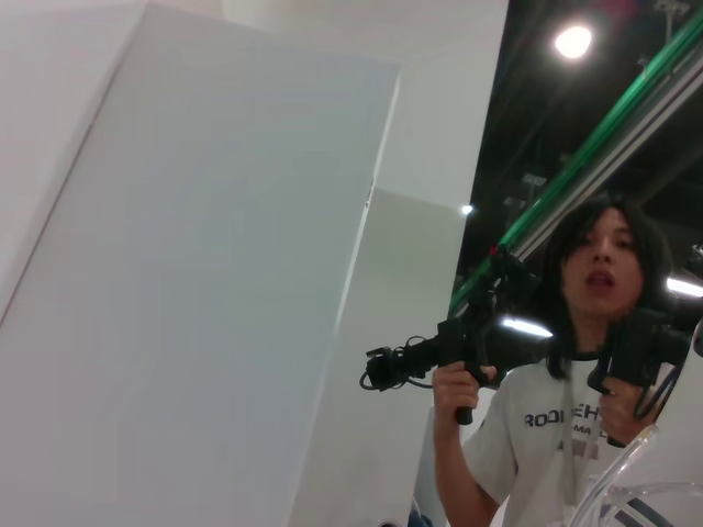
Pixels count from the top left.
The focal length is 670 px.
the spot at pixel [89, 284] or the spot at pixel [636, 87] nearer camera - The spot at pixel [89, 284].
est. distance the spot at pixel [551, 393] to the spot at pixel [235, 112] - 64 centimeters.
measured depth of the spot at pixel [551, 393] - 106 centimeters.
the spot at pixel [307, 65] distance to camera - 92 centimeters.
